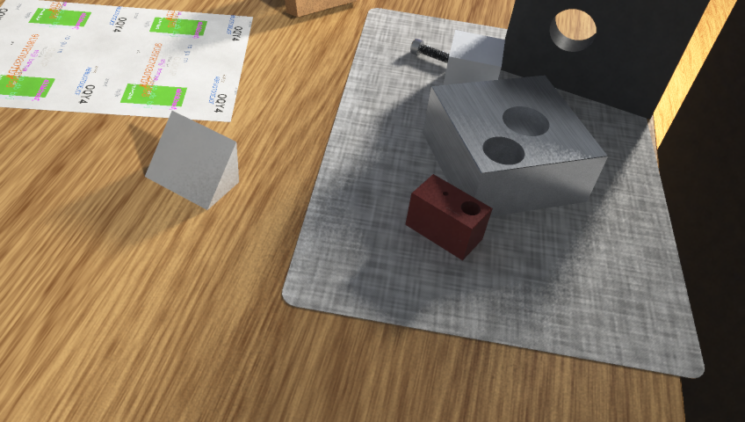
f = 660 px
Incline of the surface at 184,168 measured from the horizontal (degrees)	48
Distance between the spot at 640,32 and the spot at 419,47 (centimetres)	25
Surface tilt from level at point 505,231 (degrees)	0
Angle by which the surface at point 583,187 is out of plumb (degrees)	0
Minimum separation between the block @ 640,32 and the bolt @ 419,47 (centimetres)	5
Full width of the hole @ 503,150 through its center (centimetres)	4
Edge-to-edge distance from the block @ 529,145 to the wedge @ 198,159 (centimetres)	20
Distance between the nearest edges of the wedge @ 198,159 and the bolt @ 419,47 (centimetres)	29
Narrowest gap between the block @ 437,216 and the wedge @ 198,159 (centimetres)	16
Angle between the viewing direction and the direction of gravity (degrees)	44
